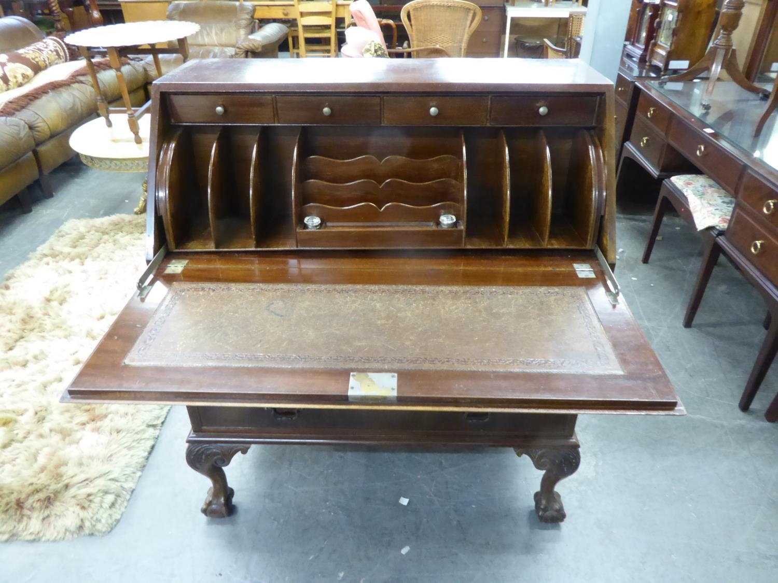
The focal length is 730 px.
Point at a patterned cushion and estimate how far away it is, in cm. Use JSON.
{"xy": [705, 200], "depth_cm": 268.3}
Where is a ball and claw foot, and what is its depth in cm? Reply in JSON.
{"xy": [551, 478], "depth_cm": 192.7}
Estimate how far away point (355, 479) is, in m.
2.196
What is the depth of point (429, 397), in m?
1.514
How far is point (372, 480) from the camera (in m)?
2.192
